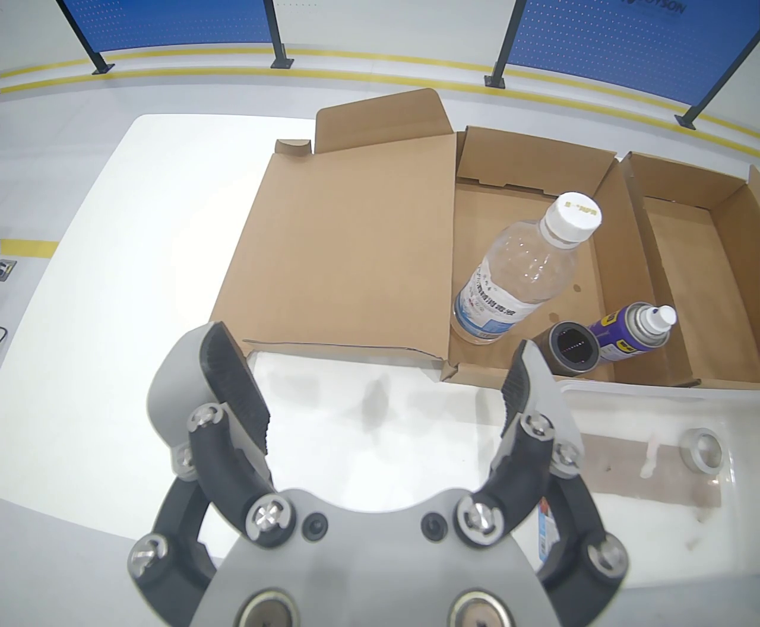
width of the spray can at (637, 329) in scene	0.043 metres
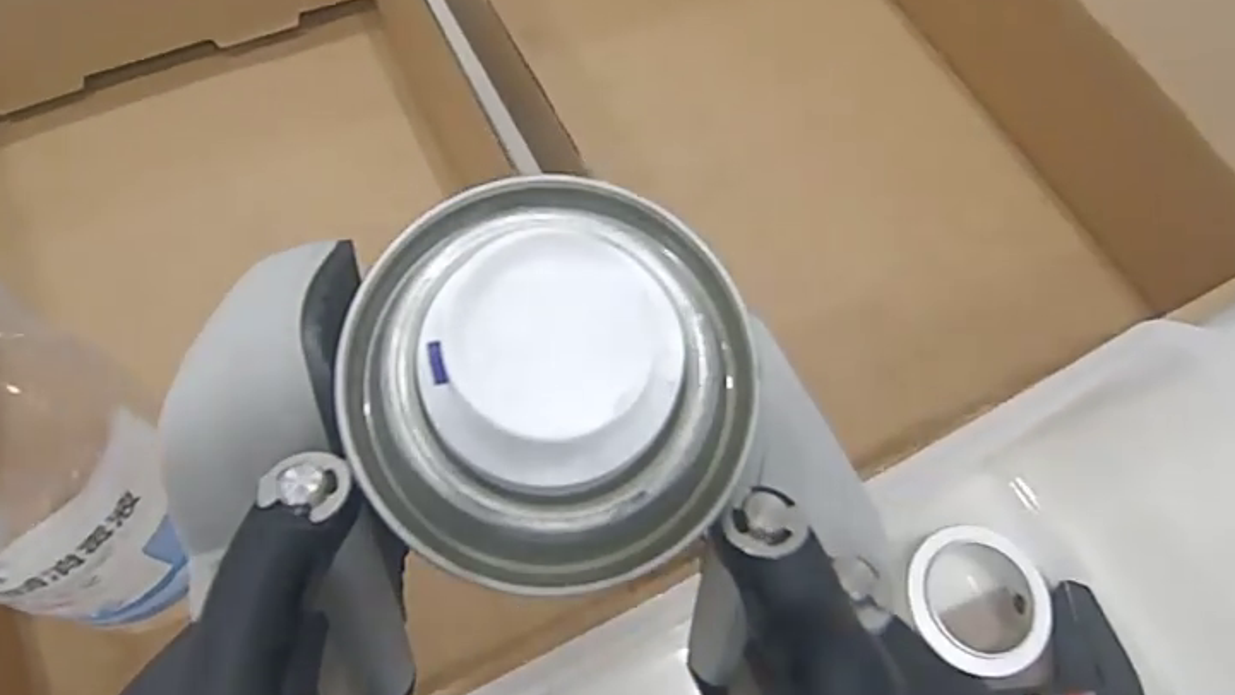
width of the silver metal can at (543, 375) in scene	0.051 metres
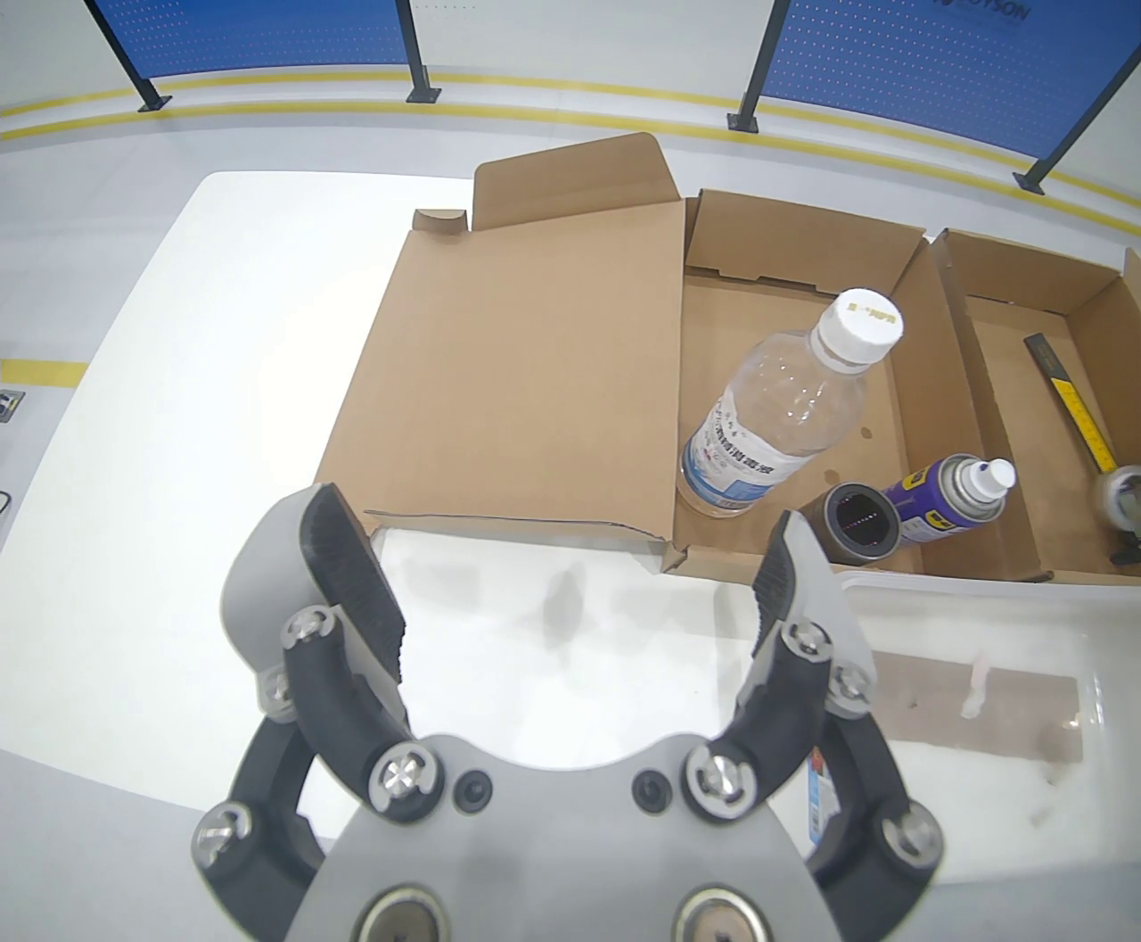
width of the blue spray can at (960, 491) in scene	0.043 metres
